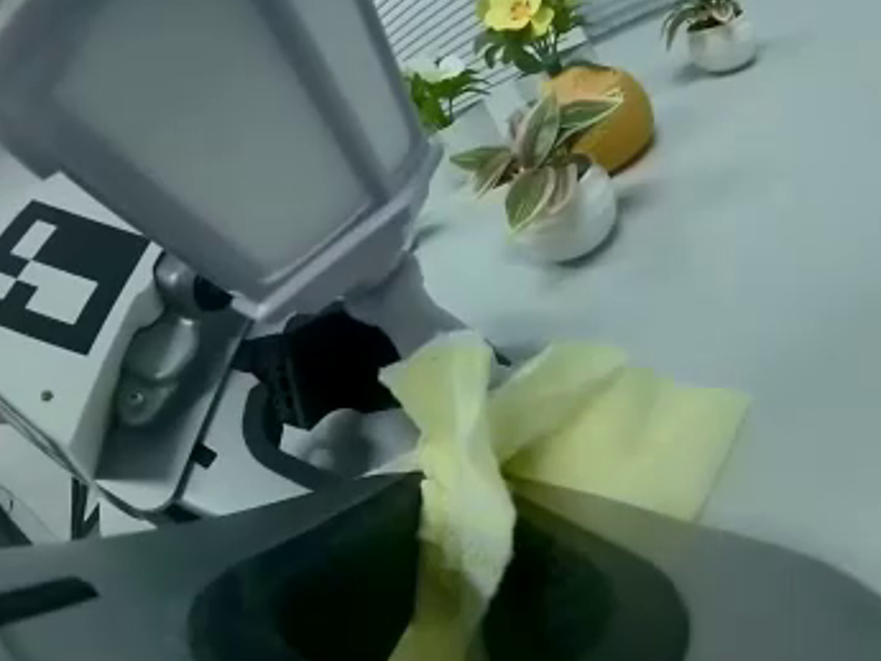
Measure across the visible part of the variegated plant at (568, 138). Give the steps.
Real size ≈ 7.0 cm
Endpoints: (504, 185), (618, 103)
Size in pixels = sqrt((618 - 504)^2 + (185 - 103)^2) = 140 px
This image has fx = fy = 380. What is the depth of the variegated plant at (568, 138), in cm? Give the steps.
Depth = focal length * real size / size in pixels = 380 * 7.0 / 140 = 19.0 cm
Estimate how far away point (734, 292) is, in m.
0.137
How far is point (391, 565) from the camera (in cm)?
7.0
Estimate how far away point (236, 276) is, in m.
0.070
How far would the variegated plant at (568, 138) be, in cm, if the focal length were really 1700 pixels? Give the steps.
Depth = focal length * real size / size in pixels = 1700 * 7.0 / 140 = 85.0 cm
